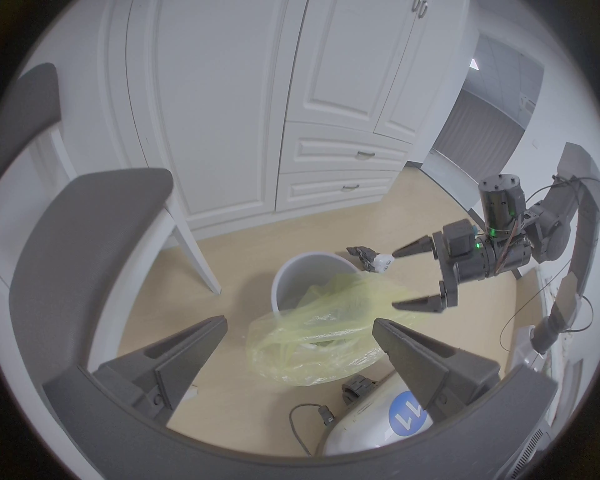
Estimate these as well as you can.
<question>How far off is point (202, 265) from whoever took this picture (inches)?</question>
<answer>14.4 in</answer>
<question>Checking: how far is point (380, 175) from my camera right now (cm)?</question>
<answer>81.9 cm</answer>
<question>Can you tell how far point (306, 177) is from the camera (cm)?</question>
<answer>62.2 cm</answer>
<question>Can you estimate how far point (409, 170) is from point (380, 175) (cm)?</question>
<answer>150.1 cm</answer>
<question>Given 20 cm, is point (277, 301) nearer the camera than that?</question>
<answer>no</answer>
